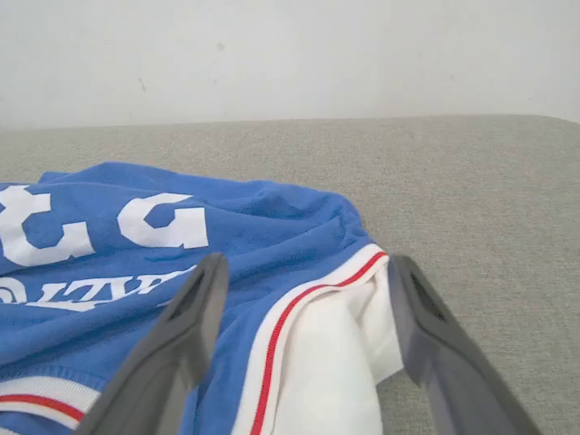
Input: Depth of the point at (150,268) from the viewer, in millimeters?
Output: 256 mm
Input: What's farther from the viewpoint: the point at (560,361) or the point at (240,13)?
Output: The point at (240,13)
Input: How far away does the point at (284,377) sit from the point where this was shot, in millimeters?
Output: 182 mm
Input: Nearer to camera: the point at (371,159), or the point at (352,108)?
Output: The point at (371,159)
